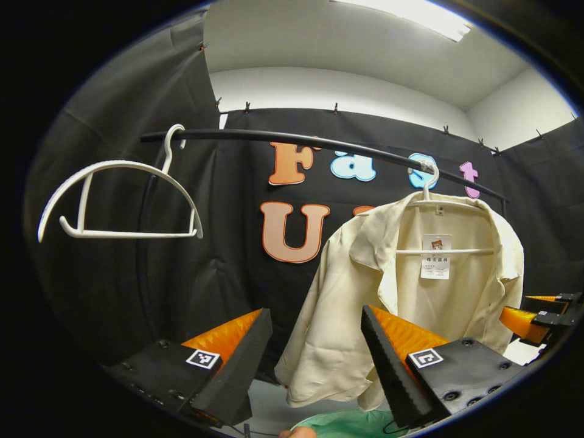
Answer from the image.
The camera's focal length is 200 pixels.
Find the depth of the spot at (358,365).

26.0 centimetres

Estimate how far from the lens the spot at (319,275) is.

36.3 centimetres

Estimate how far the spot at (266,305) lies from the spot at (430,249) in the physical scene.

79.8 centimetres

